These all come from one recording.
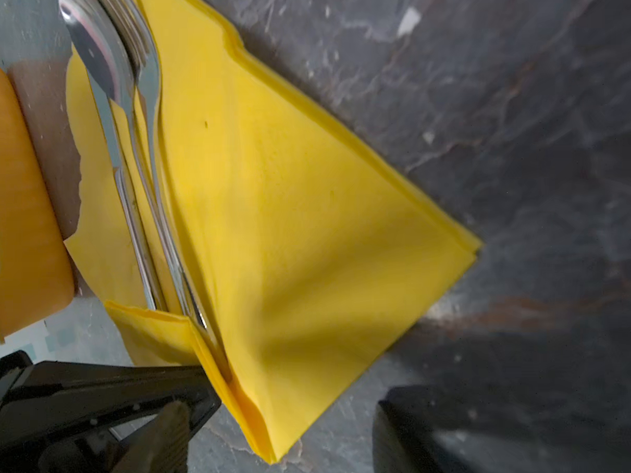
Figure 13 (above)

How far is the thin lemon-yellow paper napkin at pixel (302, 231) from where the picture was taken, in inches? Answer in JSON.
{"estimate_in": 3.8}
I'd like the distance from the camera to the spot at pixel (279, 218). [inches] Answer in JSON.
{"estimate_in": 3.9}
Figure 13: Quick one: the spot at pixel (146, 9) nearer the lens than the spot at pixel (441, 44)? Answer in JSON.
{"estimate": false}
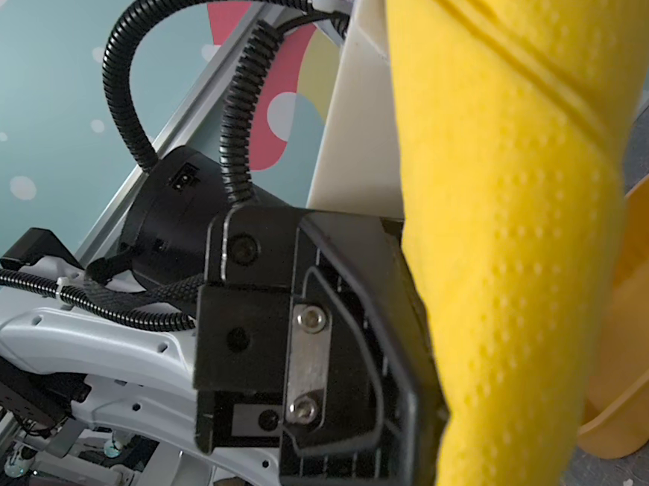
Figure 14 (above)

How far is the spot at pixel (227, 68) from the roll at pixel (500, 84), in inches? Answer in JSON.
{"estimate_in": 24.3}
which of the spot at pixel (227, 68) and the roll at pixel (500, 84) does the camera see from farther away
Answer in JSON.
{"estimate": "spot at pixel (227, 68)"}
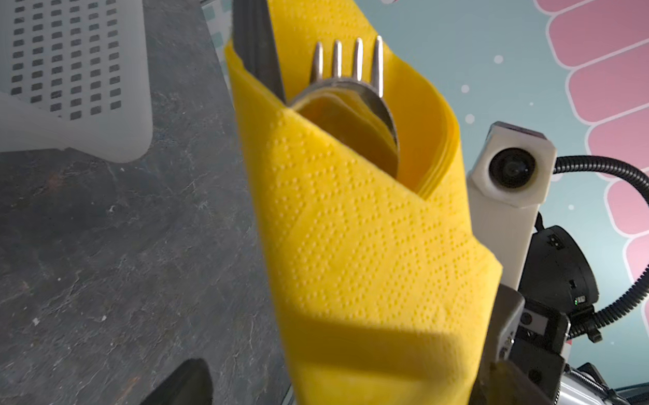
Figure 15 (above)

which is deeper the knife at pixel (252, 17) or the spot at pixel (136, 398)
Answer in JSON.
{"estimate": "spot at pixel (136, 398)"}
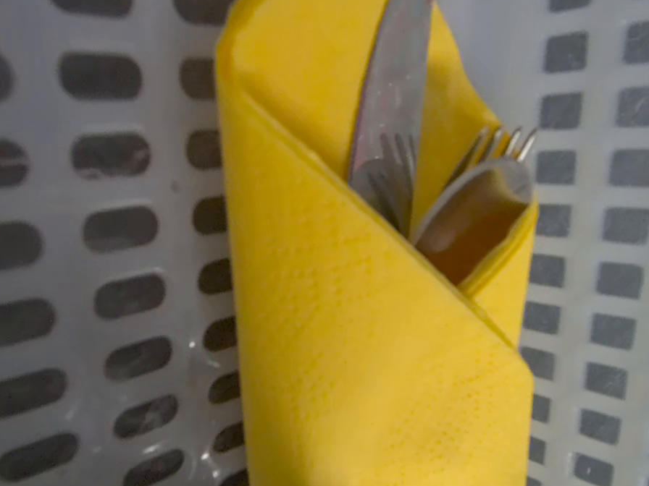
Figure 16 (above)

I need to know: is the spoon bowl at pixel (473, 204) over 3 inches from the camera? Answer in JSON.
{"estimate": true}
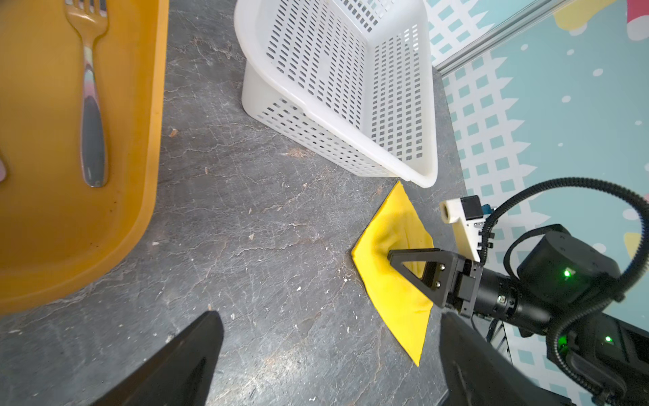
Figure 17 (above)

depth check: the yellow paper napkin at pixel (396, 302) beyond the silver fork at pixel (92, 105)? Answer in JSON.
{"estimate": true}
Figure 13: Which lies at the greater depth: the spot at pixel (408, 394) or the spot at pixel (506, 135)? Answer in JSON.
{"estimate": "spot at pixel (408, 394)"}
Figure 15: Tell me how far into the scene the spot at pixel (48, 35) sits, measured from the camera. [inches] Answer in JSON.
{"estimate_in": 10.9}
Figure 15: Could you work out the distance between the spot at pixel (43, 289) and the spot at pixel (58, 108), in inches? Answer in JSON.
{"estimate_in": 4.8}
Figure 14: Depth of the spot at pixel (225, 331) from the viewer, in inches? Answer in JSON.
{"estimate_in": 5.5}
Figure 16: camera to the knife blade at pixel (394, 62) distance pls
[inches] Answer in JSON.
{"estimate_in": 3.4}
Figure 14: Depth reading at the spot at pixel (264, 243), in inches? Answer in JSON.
{"estimate_in": 5.4}
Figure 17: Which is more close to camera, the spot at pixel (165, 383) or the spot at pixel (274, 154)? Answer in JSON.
{"estimate": "spot at pixel (165, 383)"}
